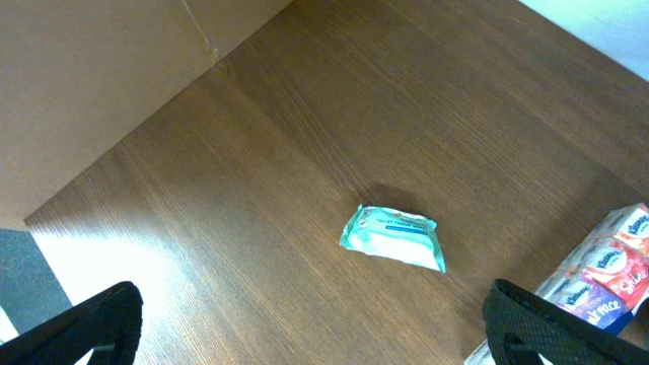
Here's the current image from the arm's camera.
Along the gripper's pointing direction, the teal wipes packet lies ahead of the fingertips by 0.254 meters.
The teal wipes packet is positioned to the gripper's right.
